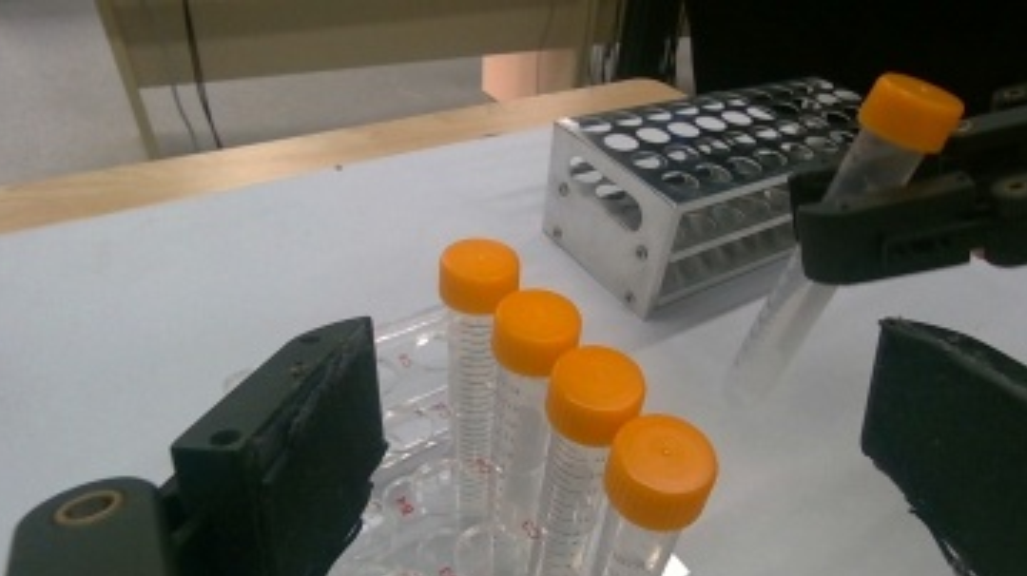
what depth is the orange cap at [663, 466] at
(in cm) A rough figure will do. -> approximately 12cm
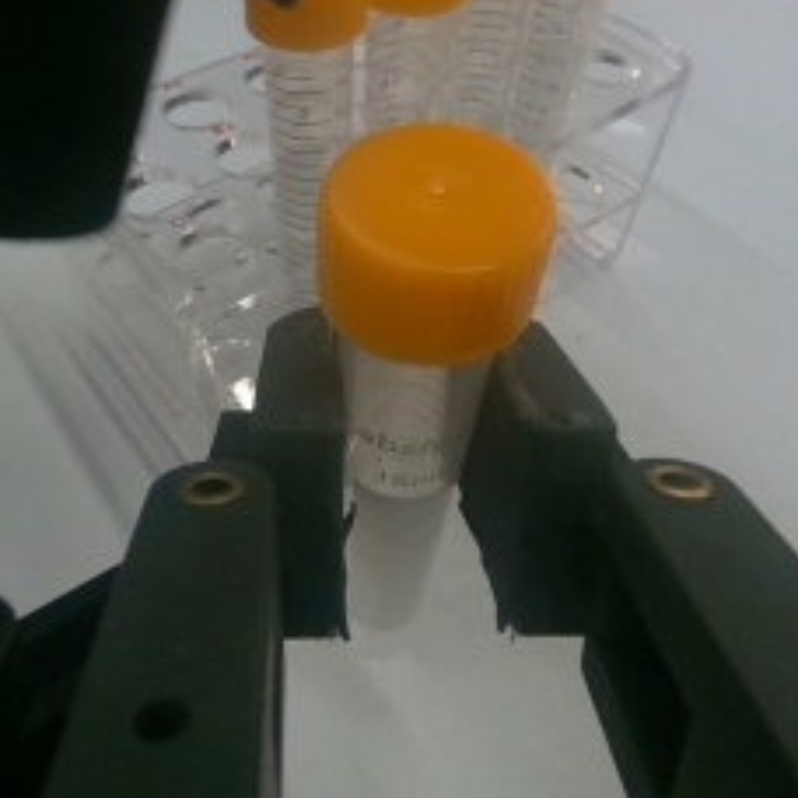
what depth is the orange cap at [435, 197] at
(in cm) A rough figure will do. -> approximately 6cm
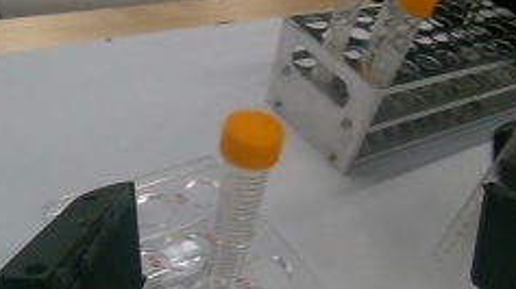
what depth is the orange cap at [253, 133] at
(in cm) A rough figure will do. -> approximately 15cm
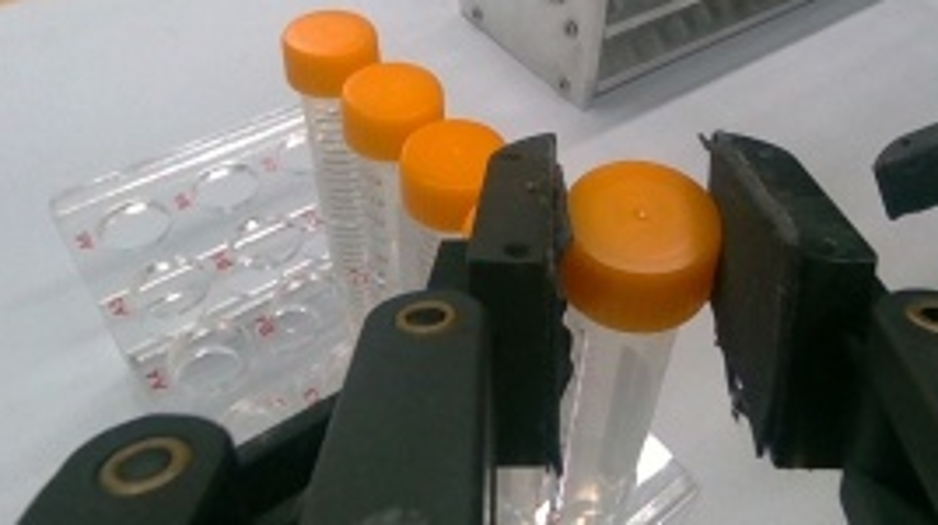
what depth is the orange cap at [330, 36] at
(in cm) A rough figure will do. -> approximately 17cm
